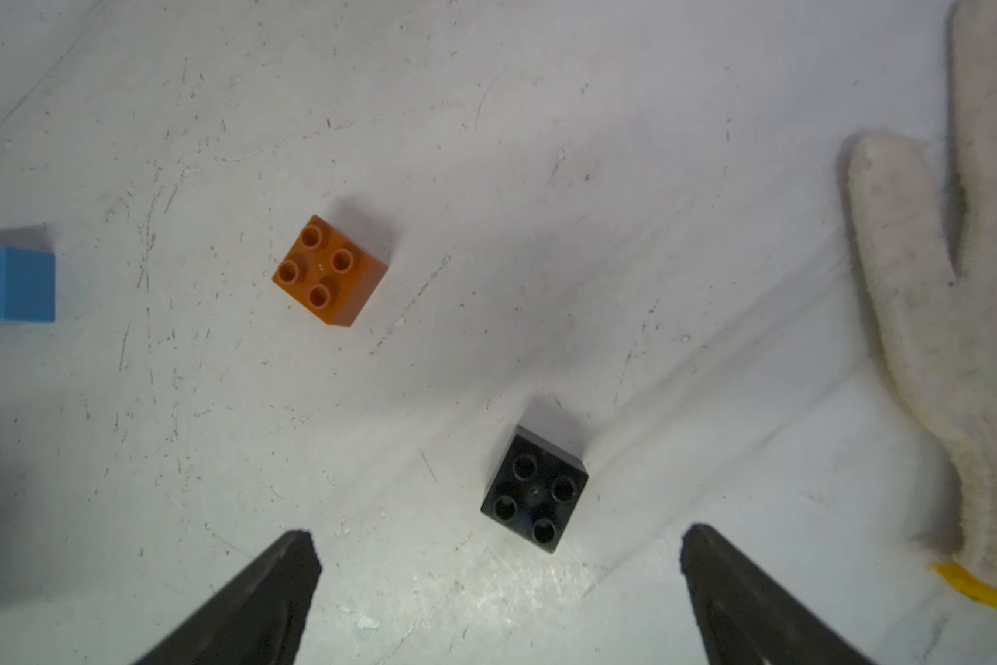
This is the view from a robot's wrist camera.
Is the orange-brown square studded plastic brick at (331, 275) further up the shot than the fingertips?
yes

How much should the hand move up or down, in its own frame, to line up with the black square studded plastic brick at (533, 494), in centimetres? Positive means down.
3.3

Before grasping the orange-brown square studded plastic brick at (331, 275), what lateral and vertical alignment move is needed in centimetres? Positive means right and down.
(-6.8, -3.2)

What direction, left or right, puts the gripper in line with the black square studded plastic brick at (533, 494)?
right

